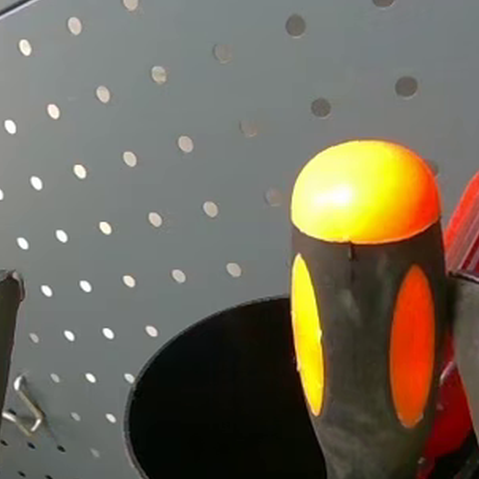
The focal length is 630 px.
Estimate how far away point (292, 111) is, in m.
0.19
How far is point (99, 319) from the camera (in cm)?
28.4
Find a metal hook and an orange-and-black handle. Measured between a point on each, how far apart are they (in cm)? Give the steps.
Metal hook: at (34, 425), depth ≈ 35.1 cm
Orange-and-black handle: at (368, 283), depth ≈ 9.6 cm
Difference in the image plane ≈ 14.9 cm
Depth difference = 35.1 - 9.6 = 25.5 cm
Distance = √(difference in the image plane² + depth difference²) = √(14.9² + 25.5²) = 29.5 cm
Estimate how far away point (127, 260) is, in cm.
25.8
